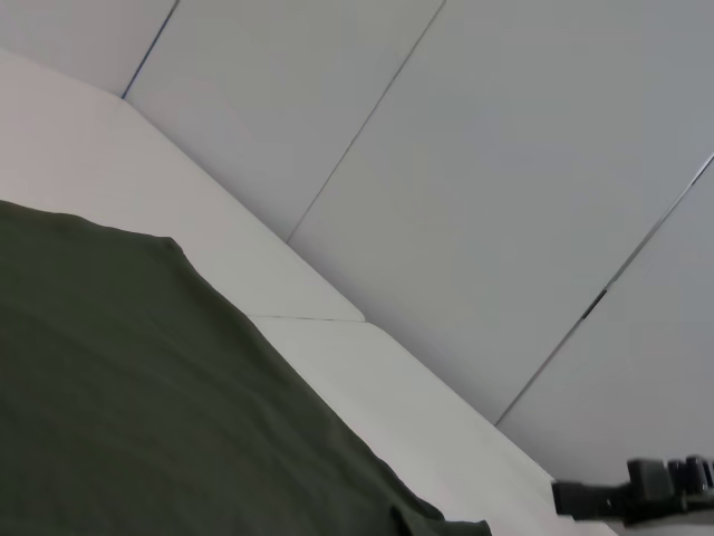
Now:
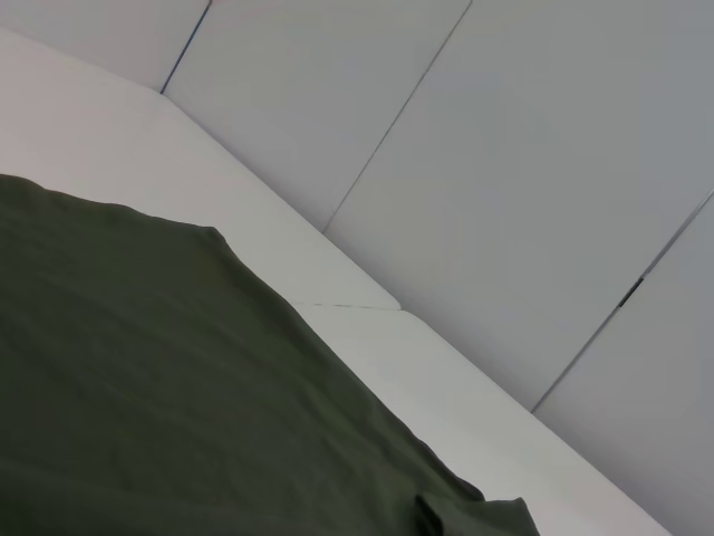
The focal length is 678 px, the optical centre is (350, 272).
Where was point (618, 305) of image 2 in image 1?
[581, 317]
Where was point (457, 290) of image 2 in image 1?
[422, 302]
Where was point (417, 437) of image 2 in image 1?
[376, 455]
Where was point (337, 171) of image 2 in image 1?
[302, 179]
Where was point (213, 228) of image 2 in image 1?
[170, 238]
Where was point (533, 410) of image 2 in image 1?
[497, 423]
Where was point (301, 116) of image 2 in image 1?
[266, 123]
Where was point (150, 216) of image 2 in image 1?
[102, 226]
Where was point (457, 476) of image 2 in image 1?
[416, 495]
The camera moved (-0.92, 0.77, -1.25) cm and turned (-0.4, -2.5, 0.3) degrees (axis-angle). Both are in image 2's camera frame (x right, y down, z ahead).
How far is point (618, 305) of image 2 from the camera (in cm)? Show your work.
Match in image 1: (581, 317)
Lens distortion: small
Corrected for the turn = (581, 317) rotated by (0.4, 2.5, -0.3) degrees = (615, 312)
Parallax in y = 312 - 305 = 7 px, too small to triangulate
Depth: about 81.9 cm
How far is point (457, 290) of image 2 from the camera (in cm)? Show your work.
Match in image 1: (422, 302)
Lens distortion: small
Corrected for the turn = (422, 302) rotated by (0.4, 2.5, -0.3) degrees = (452, 297)
Parallax in y = 297 - 290 = 7 px, too small to triangulate
Depth: about 91.6 cm
